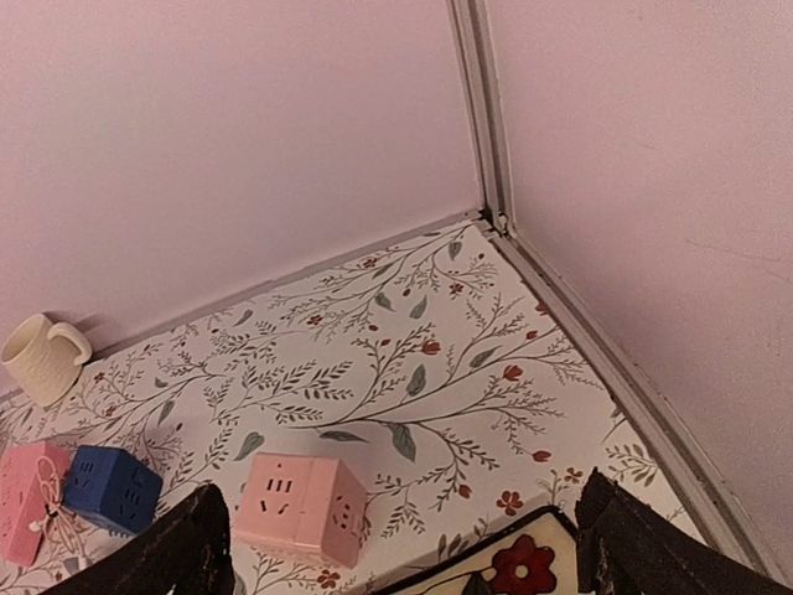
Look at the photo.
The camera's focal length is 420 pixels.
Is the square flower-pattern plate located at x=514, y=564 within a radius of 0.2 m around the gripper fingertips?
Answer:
Yes.
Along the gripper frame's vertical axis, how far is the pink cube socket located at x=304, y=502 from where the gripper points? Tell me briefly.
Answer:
Move the gripper 0.109 m down.
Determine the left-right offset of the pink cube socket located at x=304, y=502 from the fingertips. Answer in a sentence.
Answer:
Measured sideways from the fingers, the position of the pink cube socket located at x=304, y=502 is 0.054 m to the left.
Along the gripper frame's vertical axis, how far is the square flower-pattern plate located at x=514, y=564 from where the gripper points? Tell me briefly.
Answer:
Move the gripper 0.137 m down.
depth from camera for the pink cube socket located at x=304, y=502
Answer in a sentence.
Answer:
The pink cube socket located at x=304, y=502 is at a depth of 0.214 m.
